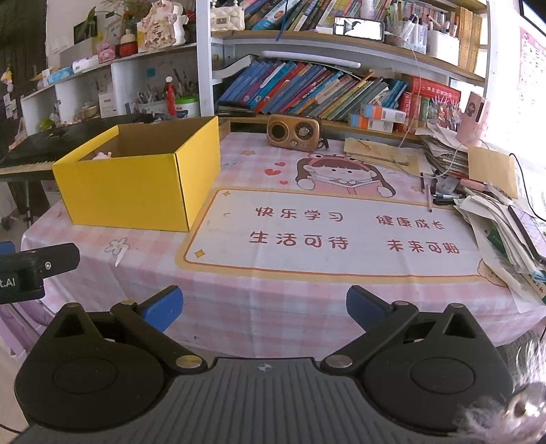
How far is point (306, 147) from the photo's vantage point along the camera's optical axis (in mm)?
601

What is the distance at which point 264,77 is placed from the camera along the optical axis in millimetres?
721

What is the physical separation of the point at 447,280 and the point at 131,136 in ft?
2.06

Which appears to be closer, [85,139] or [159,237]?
[159,237]

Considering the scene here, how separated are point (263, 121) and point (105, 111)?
0.70 meters

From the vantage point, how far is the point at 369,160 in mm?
584

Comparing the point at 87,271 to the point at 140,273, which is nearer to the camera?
the point at 140,273

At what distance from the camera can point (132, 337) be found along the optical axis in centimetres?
6.6

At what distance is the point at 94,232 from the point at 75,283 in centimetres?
11.7

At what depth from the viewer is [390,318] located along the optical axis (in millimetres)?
74

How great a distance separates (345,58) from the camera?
27.38 inches

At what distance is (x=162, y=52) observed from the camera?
77.9cm

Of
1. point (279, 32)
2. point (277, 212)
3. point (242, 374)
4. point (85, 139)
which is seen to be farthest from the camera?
point (85, 139)

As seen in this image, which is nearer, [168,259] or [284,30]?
[168,259]

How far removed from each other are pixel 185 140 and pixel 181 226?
0.22 m

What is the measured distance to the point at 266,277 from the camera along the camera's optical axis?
0.944 feet

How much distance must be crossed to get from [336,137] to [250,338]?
26.13 inches

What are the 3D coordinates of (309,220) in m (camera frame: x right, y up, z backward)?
(0.068, 0.011, -0.378)

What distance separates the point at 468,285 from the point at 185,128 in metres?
0.55

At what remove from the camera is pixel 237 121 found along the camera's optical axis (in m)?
0.75

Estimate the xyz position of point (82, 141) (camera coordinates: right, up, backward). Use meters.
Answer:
(-0.617, 0.293, -0.675)

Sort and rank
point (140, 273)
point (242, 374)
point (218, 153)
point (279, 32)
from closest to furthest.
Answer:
point (242, 374)
point (140, 273)
point (218, 153)
point (279, 32)

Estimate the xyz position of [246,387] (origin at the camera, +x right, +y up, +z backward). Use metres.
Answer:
(-0.004, -0.035, -0.047)
